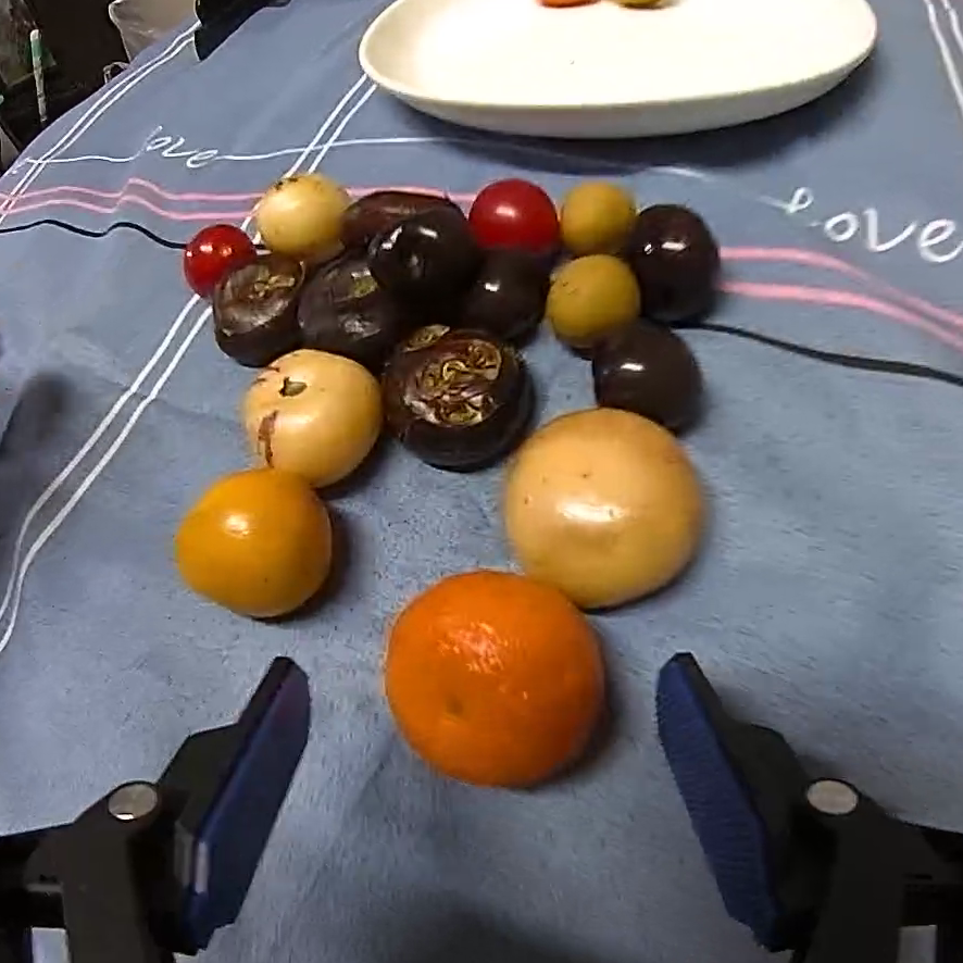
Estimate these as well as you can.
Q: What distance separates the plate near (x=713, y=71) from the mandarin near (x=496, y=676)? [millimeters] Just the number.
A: 281
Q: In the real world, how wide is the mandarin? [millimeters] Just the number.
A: 45
